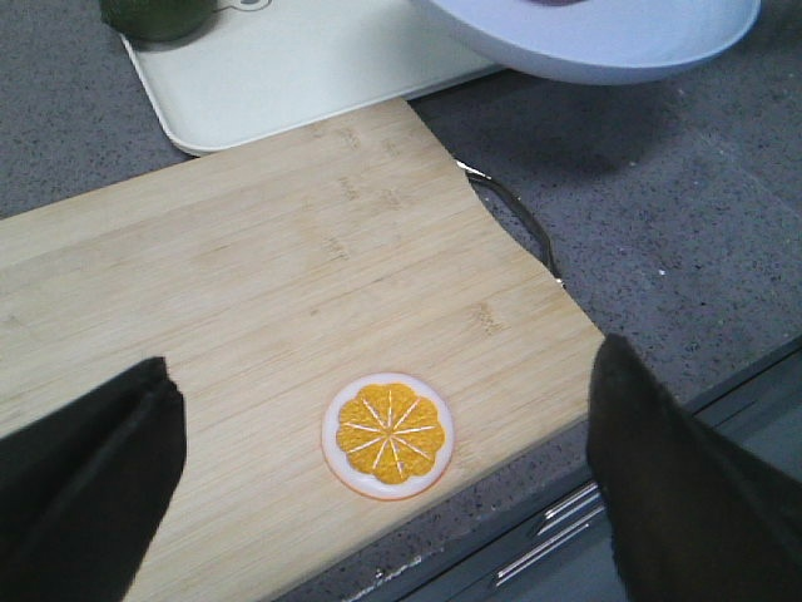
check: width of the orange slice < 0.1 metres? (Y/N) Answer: Y
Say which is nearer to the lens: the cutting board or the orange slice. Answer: the orange slice
